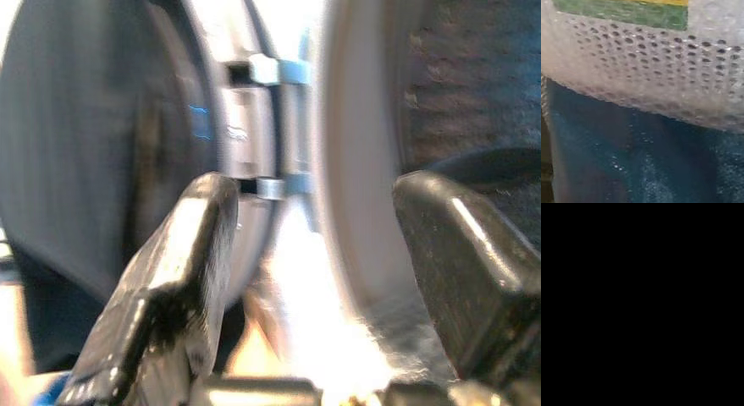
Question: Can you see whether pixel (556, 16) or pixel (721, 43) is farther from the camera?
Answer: Pixel (556, 16) is farther.

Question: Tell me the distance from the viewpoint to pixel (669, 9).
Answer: Pixel (669, 9) sits about 17.3 centimetres away.

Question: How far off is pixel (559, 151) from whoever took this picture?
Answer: It's roughly 32.1 centimetres from the lens.

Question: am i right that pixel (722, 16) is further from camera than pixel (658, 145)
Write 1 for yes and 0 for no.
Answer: 0

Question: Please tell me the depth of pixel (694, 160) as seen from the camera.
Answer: Its depth is about 24.9 centimetres.

